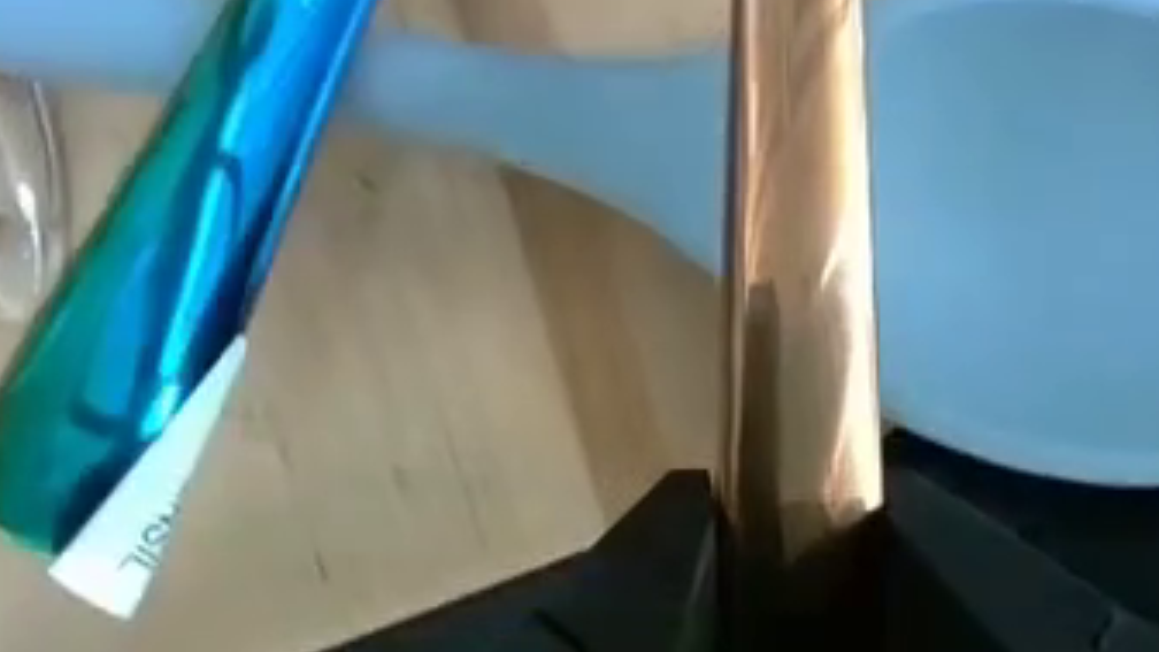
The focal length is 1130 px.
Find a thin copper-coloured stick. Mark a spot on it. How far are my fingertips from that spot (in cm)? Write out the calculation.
Where the fingertips would meet: pixel (818, 535), depth ≈ 10.9 cm
Thin copper-coloured stick: pixel (791, 101), depth ≈ 9.5 cm
Ahead = object depth - fingertip depth = 9.5 - 10.9 = -1.4 cm
Right of the fingertips ≈ -0.4 cm
Down from the fingertips ≈ -3.9 cm
Total distance = √(ahead² + right² + down²) = √((-1.4)² + (-0.4)² + (-3.9)²) = 4.2 cm
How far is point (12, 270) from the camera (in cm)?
13.8
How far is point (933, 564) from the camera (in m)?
0.08
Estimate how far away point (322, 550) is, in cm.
14.4
